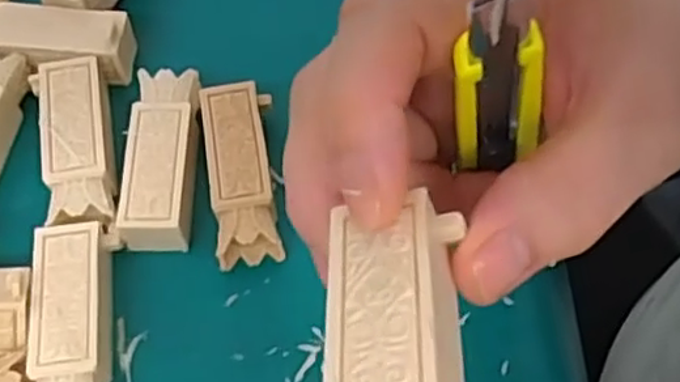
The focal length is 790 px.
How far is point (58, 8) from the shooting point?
0.954ft

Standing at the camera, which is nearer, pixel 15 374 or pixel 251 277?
pixel 15 374

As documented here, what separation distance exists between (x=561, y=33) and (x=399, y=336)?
0.07 m

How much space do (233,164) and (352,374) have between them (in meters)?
0.14

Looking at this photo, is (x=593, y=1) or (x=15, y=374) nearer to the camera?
(x=593, y=1)

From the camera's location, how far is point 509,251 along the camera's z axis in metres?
0.15

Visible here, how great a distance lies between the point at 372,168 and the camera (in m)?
0.14

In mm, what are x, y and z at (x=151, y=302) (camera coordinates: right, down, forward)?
(-61, 36, 263)

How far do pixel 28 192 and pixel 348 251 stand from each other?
0.18 meters

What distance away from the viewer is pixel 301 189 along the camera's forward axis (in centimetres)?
16.5

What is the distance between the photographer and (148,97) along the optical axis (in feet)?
0.92

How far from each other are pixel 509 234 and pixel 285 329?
0.12m

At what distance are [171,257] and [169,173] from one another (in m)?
0.03

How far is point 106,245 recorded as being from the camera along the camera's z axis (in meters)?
0.26

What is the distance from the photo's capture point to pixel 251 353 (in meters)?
0.26

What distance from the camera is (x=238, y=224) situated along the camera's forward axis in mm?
257

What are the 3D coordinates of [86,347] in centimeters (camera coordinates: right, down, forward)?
(-7.3, 4.5, 23.8)

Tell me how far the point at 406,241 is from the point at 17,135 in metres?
0.20

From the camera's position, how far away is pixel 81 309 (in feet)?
0.80

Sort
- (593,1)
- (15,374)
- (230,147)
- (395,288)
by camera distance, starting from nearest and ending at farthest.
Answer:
1. (395,288)
2. (593,1)
3. (15,374)
4. (230,147)

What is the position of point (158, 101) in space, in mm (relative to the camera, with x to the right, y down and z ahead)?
(-62, -31, 278)

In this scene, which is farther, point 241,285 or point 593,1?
point 241,285

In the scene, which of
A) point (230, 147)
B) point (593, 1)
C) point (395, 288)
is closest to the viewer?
point (395, 288)
